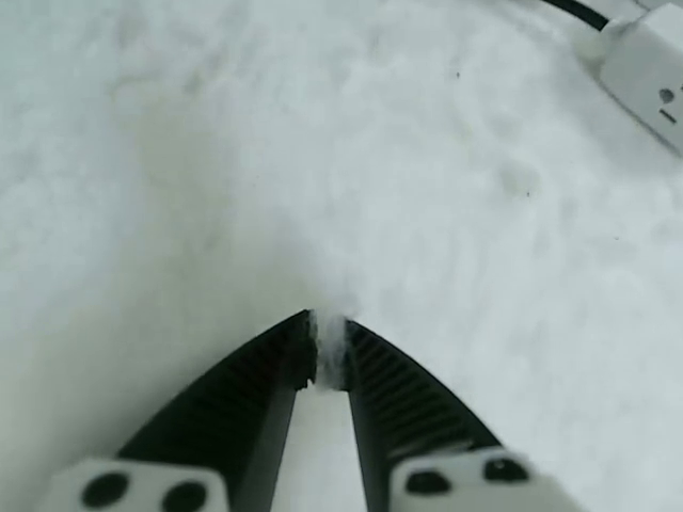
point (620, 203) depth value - 16.2cm
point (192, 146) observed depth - 16.3cm
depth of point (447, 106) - 17.0cm
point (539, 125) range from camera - 16.8cm
